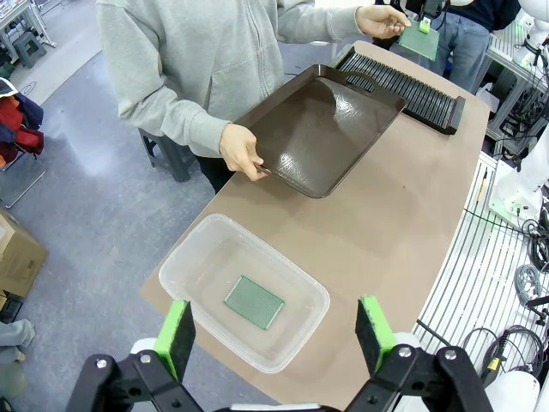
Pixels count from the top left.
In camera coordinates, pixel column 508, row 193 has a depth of 0.87 m.
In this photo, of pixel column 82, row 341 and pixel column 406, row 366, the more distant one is pixel column 82, row 341.
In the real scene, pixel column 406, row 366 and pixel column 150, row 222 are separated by 1.83 m, point to point.
